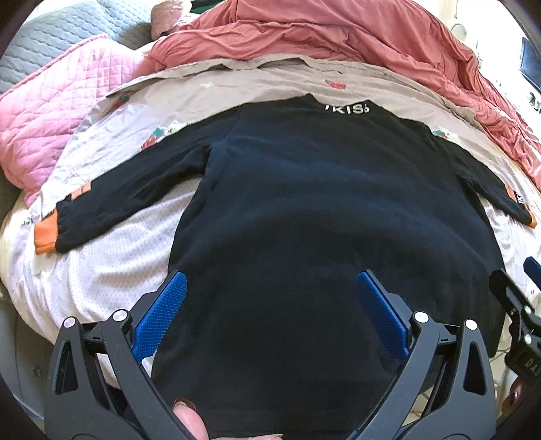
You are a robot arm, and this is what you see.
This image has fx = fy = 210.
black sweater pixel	(321, 220)
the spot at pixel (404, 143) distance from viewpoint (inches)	11.1
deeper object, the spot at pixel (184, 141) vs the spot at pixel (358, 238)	spot at pixel (184, 141)
